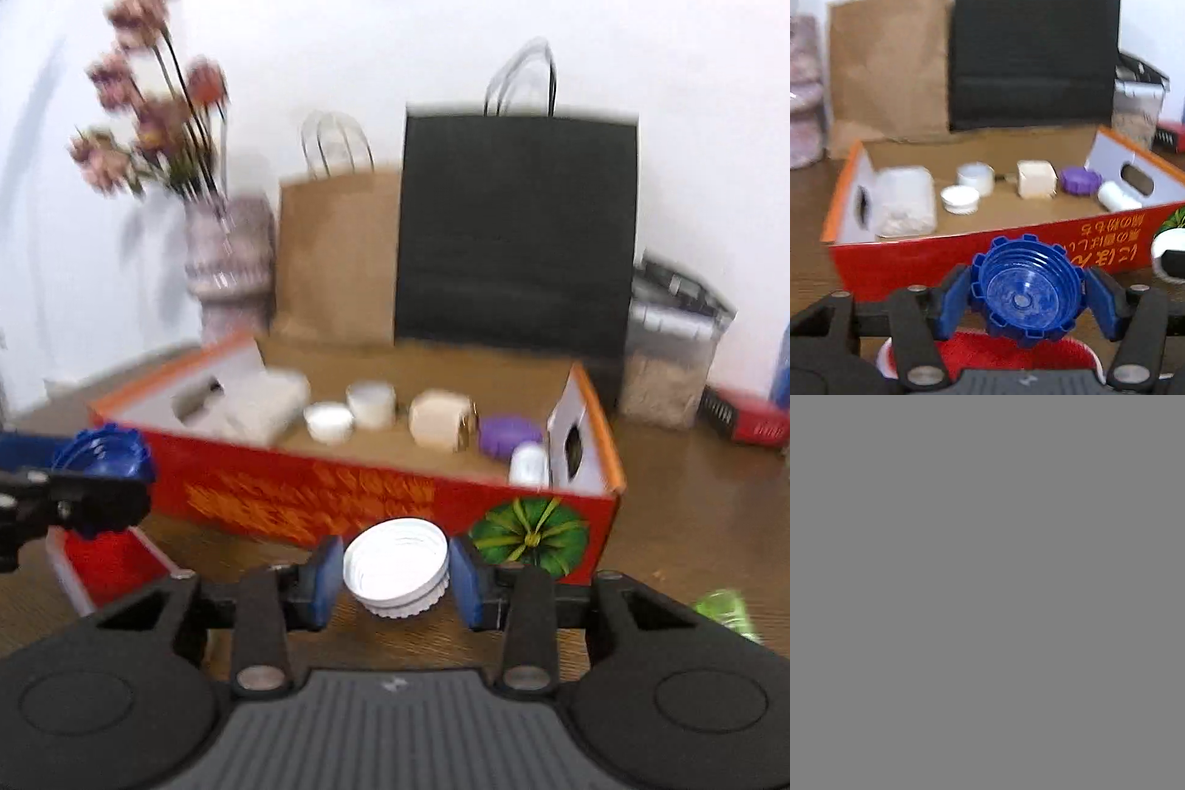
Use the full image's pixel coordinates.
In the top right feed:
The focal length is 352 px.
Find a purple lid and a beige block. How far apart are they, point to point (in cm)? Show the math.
Purple lid: at (1080, 180), depth ≈ 43.3 cm
Beige block: at (1035, 179), depth ≈ 41.6 cm
Gap in the image plane ≈ 5.6 cm
Depth gap = 43.3 - 41.6 = 1.7 cm
Distance = sqrt(gap in the image plane^2 + depth gap^2) = sqrt(5.6^2 + 1.7^2) = 5.9 cm
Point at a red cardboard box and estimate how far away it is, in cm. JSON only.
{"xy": [1079, 245], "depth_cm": 26.5}
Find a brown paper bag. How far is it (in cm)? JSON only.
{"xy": [891, 61], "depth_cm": 48.3}
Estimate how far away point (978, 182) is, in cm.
41.4
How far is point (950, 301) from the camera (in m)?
0.11
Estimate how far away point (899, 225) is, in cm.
32.6
